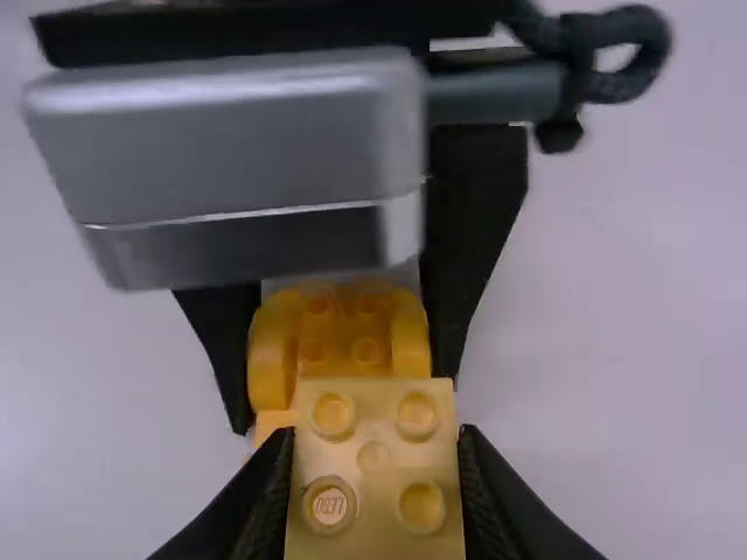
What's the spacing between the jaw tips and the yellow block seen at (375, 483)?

0.4 inches

